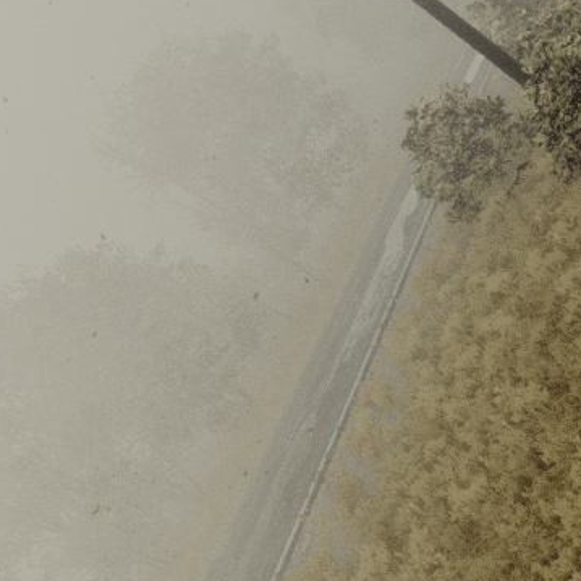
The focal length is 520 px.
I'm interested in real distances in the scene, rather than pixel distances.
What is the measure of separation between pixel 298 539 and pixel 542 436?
810 cm

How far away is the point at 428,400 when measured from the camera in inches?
387

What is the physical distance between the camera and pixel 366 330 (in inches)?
646

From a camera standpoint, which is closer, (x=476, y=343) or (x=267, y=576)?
(x=476, y=343)

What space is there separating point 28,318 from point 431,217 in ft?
64.9

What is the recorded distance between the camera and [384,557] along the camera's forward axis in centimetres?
836

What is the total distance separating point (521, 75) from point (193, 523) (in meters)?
22.3

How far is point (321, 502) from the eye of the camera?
41.6ft

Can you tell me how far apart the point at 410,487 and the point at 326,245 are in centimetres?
2869

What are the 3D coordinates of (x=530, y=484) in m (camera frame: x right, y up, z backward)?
(3.30, -2.66, -6.93)

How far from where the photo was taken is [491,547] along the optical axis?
6.97m

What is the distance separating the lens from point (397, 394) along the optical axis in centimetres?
1161

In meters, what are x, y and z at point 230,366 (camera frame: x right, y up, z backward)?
(-3.13, -4.07, -28.08)

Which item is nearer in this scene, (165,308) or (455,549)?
(455,549)

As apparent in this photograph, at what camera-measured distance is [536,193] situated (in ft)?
35.7

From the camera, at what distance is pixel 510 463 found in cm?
684

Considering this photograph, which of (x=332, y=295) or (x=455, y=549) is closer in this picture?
(x=455, y=549)

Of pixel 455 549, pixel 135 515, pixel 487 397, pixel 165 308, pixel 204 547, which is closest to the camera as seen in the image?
pixel 455 549

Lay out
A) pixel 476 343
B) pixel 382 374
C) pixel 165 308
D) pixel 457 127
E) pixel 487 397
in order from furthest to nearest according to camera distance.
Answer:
pixel 165 308 > pixel 382 374 > pixel 457 127 > pixel 476 343 > pixel 487 397

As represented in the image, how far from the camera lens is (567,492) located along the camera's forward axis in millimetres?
5742

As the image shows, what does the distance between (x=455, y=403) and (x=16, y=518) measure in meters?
19.3

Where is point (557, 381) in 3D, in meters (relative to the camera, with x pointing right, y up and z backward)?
(3.81, -1.28, -7.16)
